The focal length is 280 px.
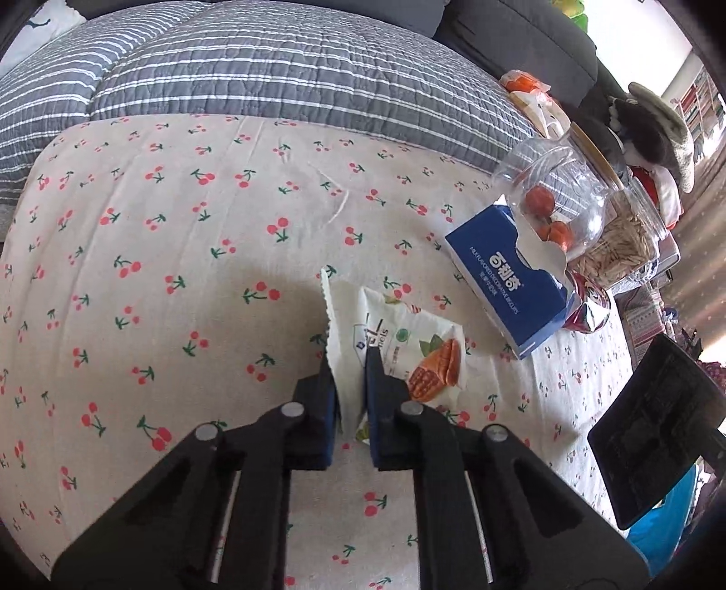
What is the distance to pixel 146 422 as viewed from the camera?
3.50 inches

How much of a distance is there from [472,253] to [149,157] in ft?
0.780

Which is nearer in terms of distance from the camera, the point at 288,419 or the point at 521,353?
the point at 288,419

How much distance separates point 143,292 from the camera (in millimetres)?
113

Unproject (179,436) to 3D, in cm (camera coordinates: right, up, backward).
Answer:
(-7.6, -6.6, -9.3)

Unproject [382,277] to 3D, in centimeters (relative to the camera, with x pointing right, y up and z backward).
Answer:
(1.8, 0.5, -16.6)

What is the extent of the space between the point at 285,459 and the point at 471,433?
5.4 centimetres

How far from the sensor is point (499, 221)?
6.73 inches

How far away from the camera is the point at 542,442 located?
5.68 inches

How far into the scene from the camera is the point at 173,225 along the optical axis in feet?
0.440

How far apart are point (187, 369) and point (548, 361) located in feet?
0.817

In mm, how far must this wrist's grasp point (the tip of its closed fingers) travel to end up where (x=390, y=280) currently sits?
58

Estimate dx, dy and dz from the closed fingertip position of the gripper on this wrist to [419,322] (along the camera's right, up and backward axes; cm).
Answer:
(3.7, 1.5, -1.6)

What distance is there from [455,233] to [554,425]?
17.0cm

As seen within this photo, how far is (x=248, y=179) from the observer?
0.541 feet

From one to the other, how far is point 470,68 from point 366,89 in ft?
1.350

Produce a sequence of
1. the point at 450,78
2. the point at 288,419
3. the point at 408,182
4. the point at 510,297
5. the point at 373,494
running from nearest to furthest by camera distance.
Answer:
the point at 288,419 < the point at 373,494 < the point at 510,297 < the point at 408,182 < the point at 450,78

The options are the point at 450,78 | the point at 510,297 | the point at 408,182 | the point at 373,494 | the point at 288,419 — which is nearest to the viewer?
the point at 288,419

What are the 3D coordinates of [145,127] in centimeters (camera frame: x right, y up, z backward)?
(-16.9, 13.1, -15.5)

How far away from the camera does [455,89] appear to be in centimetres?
25.1

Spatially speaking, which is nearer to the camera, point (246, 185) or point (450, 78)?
point (246, 185)

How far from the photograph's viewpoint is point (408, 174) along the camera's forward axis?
21.8cm

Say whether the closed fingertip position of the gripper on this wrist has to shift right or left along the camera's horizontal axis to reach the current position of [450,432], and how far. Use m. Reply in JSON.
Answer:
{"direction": "right", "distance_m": 0.028}

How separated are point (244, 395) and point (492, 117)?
0.366 meters

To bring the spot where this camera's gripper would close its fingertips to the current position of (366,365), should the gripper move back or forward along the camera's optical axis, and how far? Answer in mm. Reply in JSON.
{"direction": "back", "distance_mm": 23}

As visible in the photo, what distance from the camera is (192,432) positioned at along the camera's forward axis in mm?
63

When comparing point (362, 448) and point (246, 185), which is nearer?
point (362, 448)
